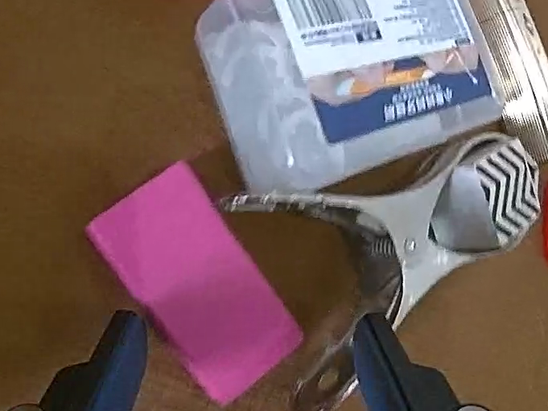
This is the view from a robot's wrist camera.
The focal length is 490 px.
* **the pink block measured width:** 28 millimetres.
